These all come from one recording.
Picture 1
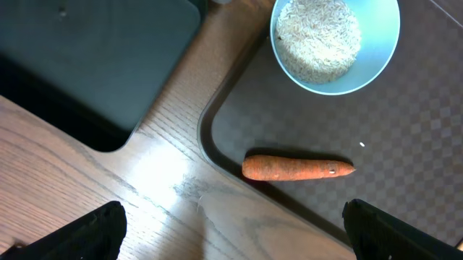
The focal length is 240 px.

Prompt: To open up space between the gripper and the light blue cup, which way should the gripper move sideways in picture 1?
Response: left

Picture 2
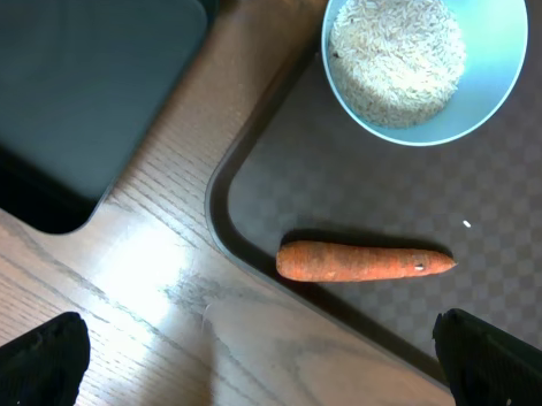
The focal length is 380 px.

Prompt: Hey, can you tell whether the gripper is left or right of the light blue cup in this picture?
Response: left

